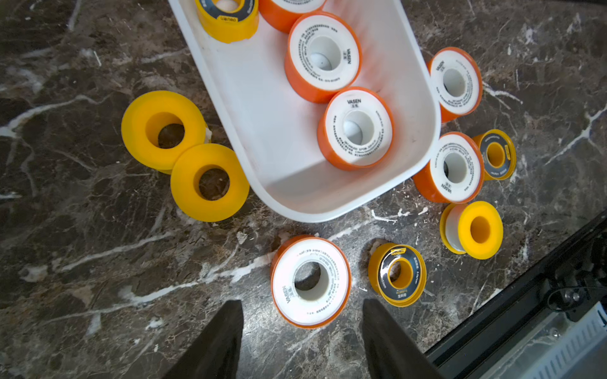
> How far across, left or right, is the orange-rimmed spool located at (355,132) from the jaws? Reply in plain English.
The arm's lateral step to align the jaws with the orange-rimmed spool located at (355,132) is 5.5 centimetres right.
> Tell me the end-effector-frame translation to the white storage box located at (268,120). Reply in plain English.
In the end effector's own frame, reaching the white storage box located at (268,120) takes a move of 3.1 centimetres left, 5.1 centimetres up and 14.6 centimetres forward.
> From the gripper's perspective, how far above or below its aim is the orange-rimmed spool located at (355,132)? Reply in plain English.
In the wrist camera image, the vertical offset of the orange-rimmed spool located at (355,132) from the gripper's pointing line is 3.9 centimetres up.
